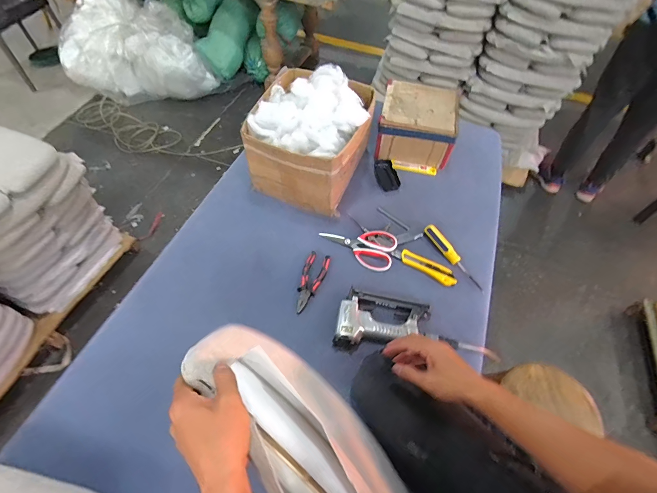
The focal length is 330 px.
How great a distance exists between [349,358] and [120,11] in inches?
103.67

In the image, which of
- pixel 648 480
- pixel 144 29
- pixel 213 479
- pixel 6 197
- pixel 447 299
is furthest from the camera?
pixel 144 29

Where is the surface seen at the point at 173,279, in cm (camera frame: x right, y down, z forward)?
(-34.2, 7.3, 73.5)

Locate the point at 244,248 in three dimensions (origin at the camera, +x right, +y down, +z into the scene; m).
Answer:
(-0.201, 0.004, 0.803)

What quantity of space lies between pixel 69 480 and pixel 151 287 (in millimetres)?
341

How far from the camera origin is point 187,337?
661 mm

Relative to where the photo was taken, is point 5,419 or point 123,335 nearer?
point 123,335

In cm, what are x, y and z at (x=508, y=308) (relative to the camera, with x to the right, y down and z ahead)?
(82.6, 28.6, 153.1)

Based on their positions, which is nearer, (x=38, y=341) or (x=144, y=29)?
(x=38, y=341)

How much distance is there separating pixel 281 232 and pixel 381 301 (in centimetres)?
29.0

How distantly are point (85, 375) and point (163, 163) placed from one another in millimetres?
1706

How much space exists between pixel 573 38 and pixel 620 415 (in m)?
1.516

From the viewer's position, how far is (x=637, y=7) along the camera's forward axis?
1.330 metres

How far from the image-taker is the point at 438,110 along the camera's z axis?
94.7 cm

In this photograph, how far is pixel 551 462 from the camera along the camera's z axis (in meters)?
0.387

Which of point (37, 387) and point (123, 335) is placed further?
point (37, 387)

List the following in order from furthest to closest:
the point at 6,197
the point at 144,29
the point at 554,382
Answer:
the point at 144,29 > the point at 6,197 > the point at 554,382

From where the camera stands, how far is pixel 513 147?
1890 mm

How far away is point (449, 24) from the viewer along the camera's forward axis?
1443mm

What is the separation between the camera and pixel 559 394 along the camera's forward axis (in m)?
0.912

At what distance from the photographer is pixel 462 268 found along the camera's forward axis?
797 mm

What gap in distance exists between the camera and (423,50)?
161.4 centimetres

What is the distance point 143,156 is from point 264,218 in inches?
62.32
